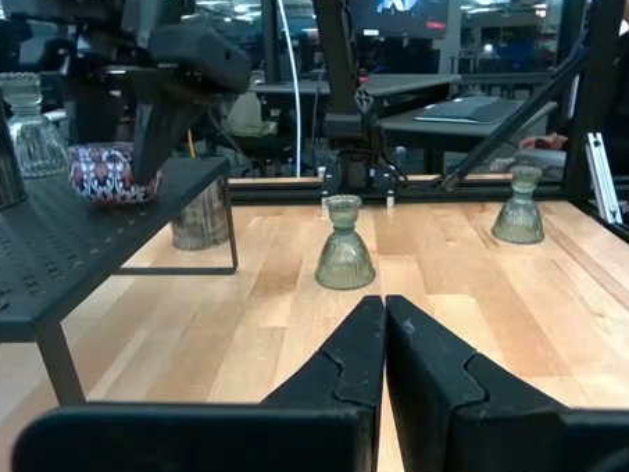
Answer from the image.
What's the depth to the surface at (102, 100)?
I'd estimate 35.0 centimeters.
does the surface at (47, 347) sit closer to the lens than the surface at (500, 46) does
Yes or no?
Yes
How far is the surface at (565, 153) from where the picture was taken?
The camera is 75.3 centimeters from the surface at (565, 153).
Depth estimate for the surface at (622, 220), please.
That's 66.1 centimeters.
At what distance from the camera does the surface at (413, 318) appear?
Estimated at 8.9 centimeters.
